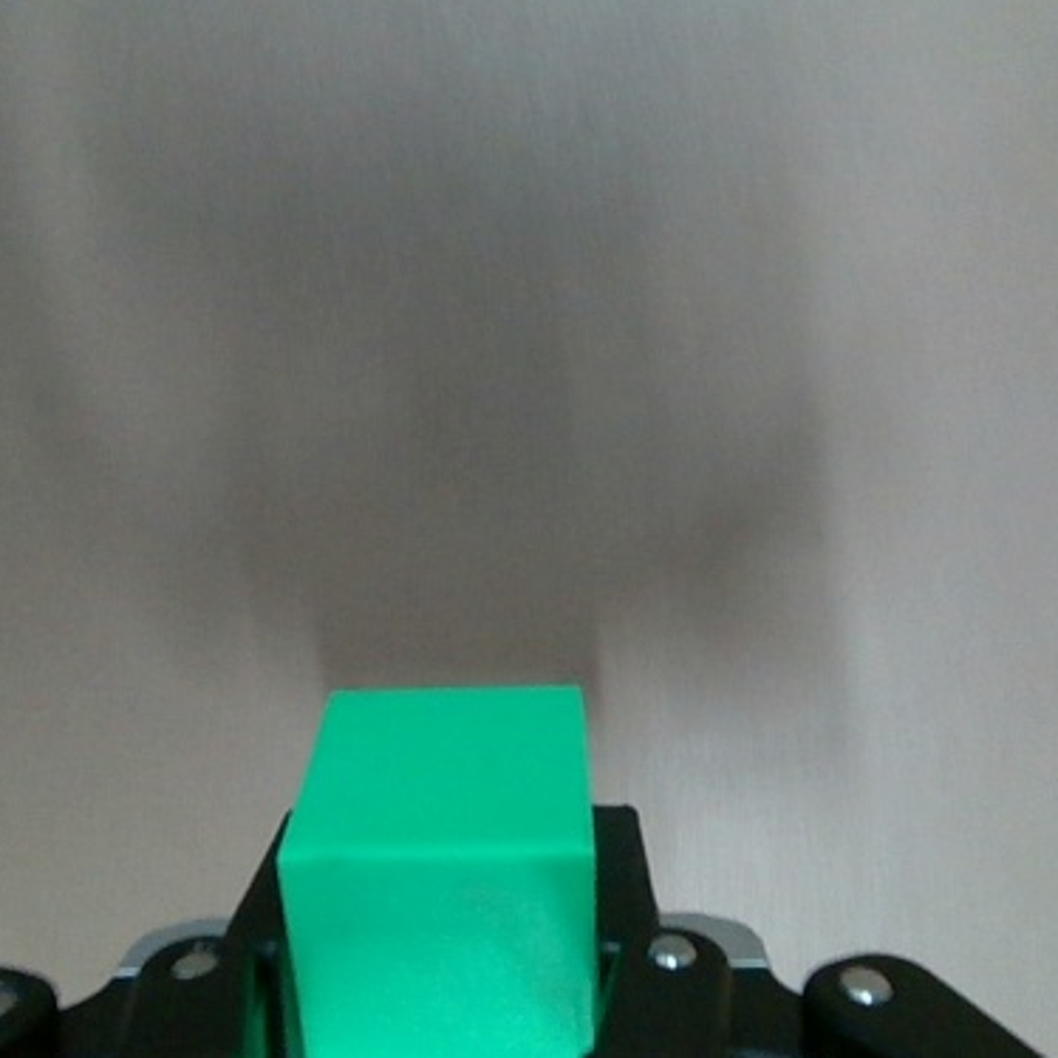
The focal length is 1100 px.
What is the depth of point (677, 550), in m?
0.192
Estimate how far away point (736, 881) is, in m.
0.192
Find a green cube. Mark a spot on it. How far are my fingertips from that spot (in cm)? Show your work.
Where the fingertips would meet: pixel (461, 864), depth: about 16.4 cm
Green cube: pixel (434, 864), depth: about 11.5 cm
Ahead = object depth - fingertip depth = 11.5 - 16.4 = -4.9 cm
Right of the fingertips: about 0.0 cm
Down from the fingertips: about -1.8 cm
Distance = sqrt(ahead^2 + right^2 + down^2) = sqrt((-4.9)^2 + 0.0^2 + (-1.8)^2) = 5.2 cm
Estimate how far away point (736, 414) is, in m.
0.190
